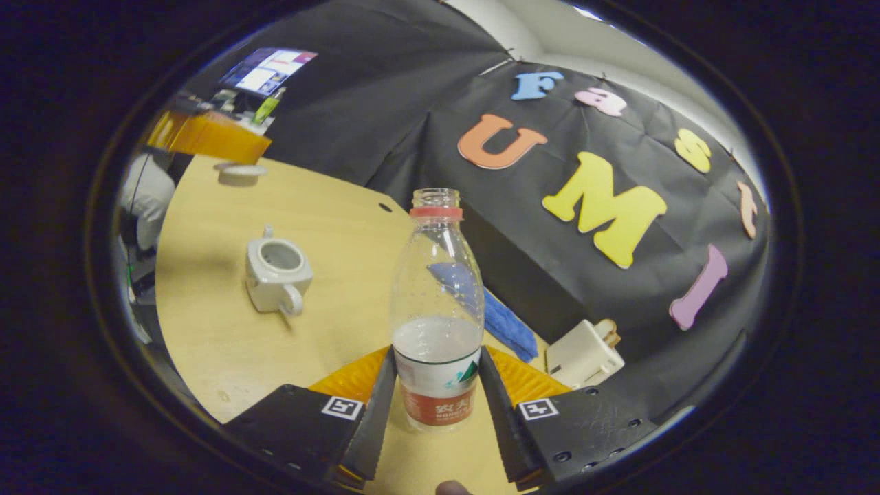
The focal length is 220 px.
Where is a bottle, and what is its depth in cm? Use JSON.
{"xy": [438, 304], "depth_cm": 10.6}
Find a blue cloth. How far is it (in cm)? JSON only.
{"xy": [505, 327], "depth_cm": 48.7}
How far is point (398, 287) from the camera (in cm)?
11.3
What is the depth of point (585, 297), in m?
0.545
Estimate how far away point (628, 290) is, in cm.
46.8
